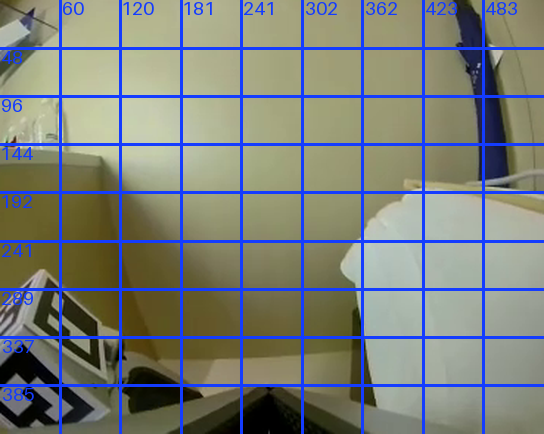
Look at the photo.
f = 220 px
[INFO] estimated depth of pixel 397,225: 9 inches.
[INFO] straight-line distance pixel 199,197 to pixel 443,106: 21 inches.
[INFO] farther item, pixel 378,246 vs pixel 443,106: Pixel 443,106.
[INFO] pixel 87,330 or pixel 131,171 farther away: Pixel 131,171.
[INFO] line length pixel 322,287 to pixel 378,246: 9 inches.
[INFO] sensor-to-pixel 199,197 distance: 18 inches.
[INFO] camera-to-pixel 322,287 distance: 18 inches.
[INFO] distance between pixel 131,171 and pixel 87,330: 18 inches.
